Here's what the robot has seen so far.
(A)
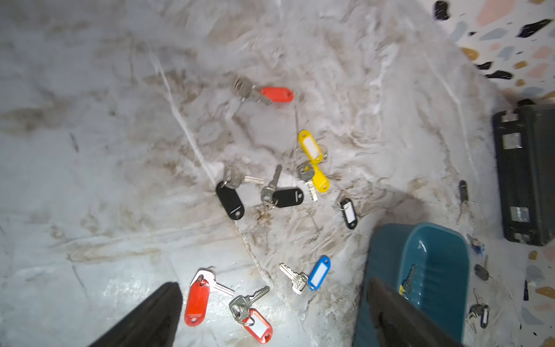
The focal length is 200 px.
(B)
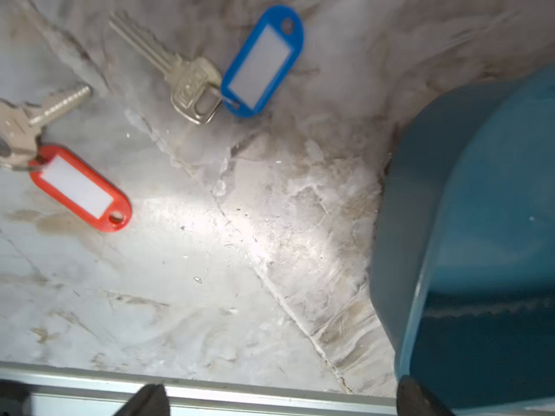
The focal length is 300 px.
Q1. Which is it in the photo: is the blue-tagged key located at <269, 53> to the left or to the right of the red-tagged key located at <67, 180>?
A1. right

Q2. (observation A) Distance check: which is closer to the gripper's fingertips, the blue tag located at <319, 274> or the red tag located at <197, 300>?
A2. red tag

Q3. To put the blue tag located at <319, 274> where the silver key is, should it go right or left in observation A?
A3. left

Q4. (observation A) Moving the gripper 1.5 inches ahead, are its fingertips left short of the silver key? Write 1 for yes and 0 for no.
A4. 1

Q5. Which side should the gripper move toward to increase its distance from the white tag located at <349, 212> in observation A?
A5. left

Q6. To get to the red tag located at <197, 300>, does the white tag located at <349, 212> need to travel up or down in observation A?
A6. down

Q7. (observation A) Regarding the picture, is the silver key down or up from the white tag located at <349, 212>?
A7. down

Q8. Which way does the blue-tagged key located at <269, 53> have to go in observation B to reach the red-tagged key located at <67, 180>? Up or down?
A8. down

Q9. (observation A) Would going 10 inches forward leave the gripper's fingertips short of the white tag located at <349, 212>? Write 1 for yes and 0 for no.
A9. 0

